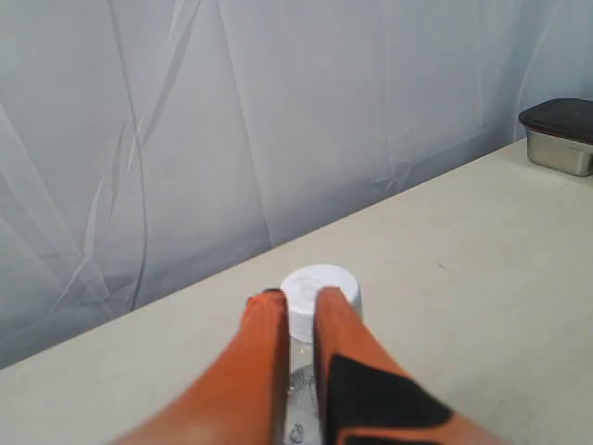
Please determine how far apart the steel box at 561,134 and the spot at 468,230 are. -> 9.1 inches
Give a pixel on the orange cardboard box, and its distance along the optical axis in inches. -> not in this picture
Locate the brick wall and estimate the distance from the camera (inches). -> not in frame
